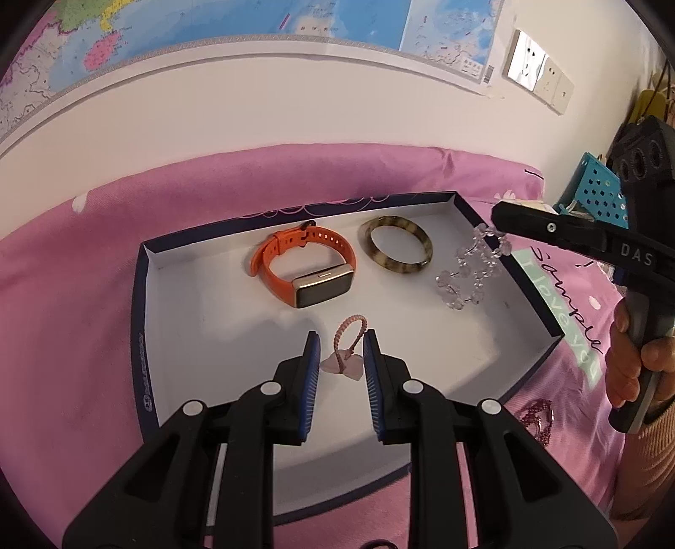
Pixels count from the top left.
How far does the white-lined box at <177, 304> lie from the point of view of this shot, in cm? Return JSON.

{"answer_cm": 15.3}

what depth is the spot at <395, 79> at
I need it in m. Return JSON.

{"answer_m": 0.211}

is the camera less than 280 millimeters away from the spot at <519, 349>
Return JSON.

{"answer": true}

